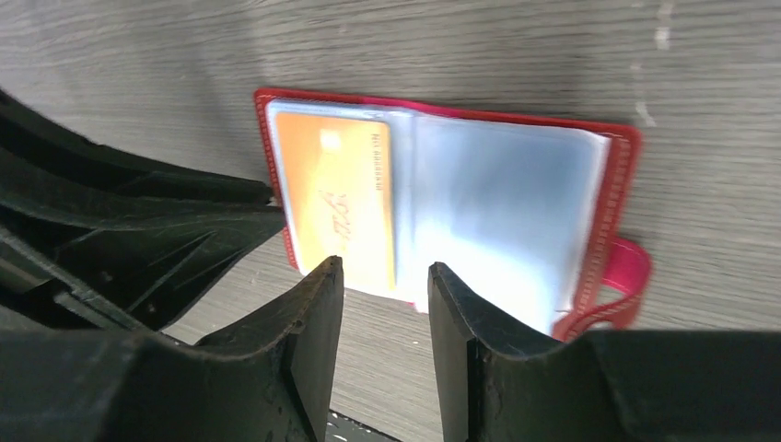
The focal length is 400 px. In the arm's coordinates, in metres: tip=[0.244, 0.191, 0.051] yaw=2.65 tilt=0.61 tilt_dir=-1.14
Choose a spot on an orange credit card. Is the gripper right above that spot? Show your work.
Orange credit card: at (334, 149)
Going straight down, the gripper lands at: (416, 234)
Error right in the image ~ -0.038 m
Error up in the image ~ 0.032 m
Image right, in the arm's axes = (cos(yaw), sin(yaw)) = (cos(2.65), sin(2.65)) = (-0.882, 0.472)
Image up, in the arm's axes = (-sin(yaw), cos(yaw)) = (-0.472, -0.882)
Move = error right * image right + error up * image up = -0.038 * (-0.882, 0.472) + 0.032 * (-0.472, -0.882) = (0.018, -0.046) m
Goal = tip + move = (0.244, 0.191) + (0.018, -0.046) = (0.262, 0.145) m
Length of the move = sqrt(0.018**2 + (-0.046)**2) = 0.049 m
Lined up (within 0.02 m)? 0.049 >= 0.02, so no
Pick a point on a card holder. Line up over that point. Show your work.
Card holder: at (415, 184)
Going straight down, the gripper lands at: (416, 234)
Error right in the image ~ -0.001 m
Error up in the image ~ 0.023 m
Image right, in the arm's axes = (cos(yaw), sin(yaw)) = (cos(2.65), sin(2.65)) = (-0.882, 0.472)
Image up, in the arm's axes = (-sin(yaw), cos(yaw)) = (-0.472, -0.882)
Move = error right * image right + error up * image up = -0.001 * (-0.882, 0.472) + 0.023 * (-0.472, -0.882) = (-0.010, -0.021) m
Goal = tip + move = (0.244, 0.191) + (-0.010, -0.021) = (0.234, 0.170) m
Length of the move = sqrt((-0.010)**2 + (-0.021)**2) = 0.023 m
Already lined up (within 0.02 m)? 0.023 >= 0.02, so no
